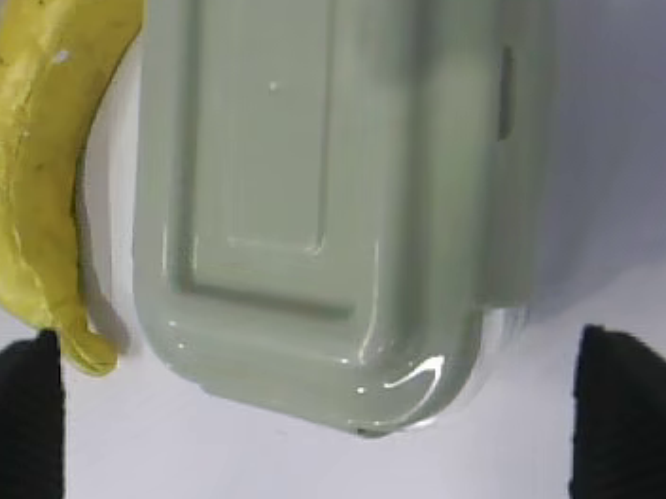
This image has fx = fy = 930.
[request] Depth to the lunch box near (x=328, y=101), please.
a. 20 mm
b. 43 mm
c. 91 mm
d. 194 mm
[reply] d.
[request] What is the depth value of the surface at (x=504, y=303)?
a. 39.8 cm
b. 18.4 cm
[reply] b.
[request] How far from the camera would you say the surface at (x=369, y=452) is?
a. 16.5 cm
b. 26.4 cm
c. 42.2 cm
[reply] b.
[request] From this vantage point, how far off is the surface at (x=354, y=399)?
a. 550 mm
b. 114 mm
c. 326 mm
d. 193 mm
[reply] d.
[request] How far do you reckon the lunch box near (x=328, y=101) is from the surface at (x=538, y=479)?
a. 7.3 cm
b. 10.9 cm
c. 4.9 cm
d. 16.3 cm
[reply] b.
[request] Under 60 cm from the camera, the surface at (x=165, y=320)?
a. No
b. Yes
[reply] b.
